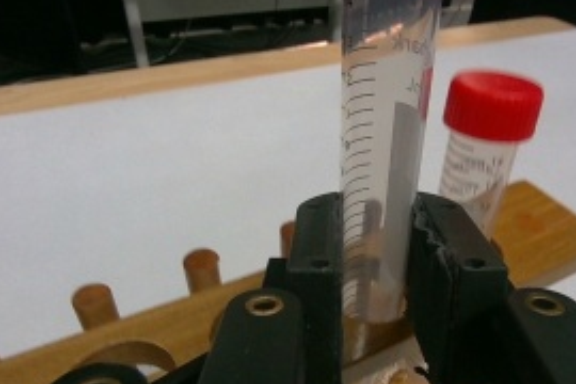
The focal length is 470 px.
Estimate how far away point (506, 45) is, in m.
0.51
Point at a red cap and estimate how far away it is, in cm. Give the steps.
Pixel: (493, 99)
Edge pixels: (449, 96), (537, 115)
Apparent size = sqrt((537 - 449)^2 + (115 - 96)^2) = 90 px
Real size ≈ 1.9 cm
Distance = focal length * real size / apparent size = 470 * 1.9 / 90 = 9.9 cm
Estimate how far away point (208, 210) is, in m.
0.26
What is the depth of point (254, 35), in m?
2.10
